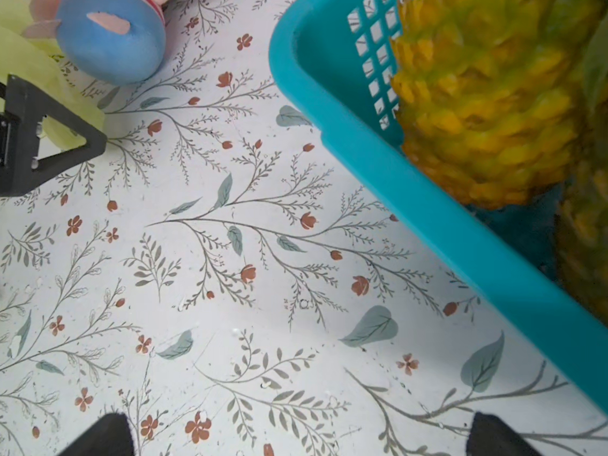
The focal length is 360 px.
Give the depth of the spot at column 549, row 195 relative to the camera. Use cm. 21cm
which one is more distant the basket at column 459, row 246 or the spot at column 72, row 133 the spot at column 72, row 133
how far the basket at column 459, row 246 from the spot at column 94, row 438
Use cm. 11cm
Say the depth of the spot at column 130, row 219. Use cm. 30cm
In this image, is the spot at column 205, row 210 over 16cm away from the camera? yes
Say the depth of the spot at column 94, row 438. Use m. 0.08m
